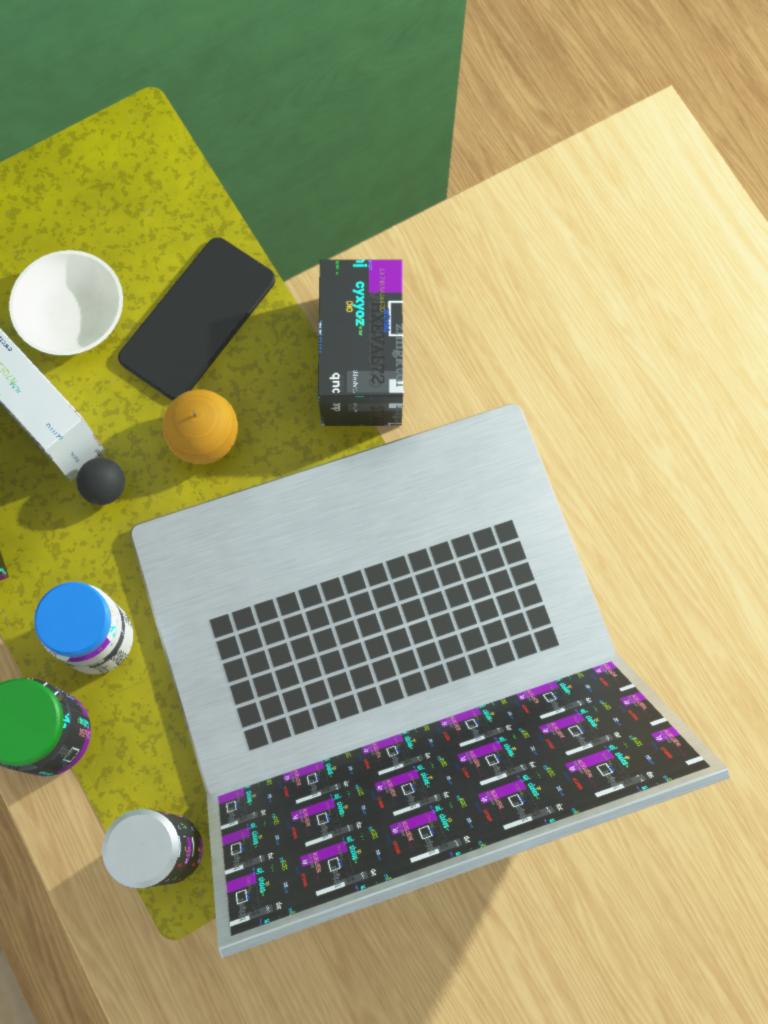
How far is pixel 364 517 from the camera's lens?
1.073 meters

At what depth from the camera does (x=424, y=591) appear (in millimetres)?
1056

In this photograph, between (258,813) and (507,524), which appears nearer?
(258,813)

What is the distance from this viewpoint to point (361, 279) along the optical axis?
1060 millimetres

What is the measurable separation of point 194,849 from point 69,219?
56.7 cm

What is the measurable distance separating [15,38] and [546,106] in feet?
3.768

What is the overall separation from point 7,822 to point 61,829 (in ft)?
2.992

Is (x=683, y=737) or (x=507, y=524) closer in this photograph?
(x=683, y=737)

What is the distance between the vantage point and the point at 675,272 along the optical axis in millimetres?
1145

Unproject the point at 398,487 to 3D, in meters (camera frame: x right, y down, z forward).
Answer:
(0.012, -0.021, 1.080)

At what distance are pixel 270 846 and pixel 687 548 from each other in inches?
16.85

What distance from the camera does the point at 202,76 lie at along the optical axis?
56.45 inches

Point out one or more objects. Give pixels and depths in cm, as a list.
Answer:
- bowl (66, 302): 113.1 cm
- can (151, 848): 88.6 cm

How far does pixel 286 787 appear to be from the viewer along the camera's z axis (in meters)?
0.987

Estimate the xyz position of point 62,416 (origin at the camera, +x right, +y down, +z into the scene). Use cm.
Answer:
(-25.3, -7.5, 101.5)

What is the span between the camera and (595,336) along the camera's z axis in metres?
1.129

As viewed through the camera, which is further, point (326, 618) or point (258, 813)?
point (326, 618)

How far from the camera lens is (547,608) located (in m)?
1.054
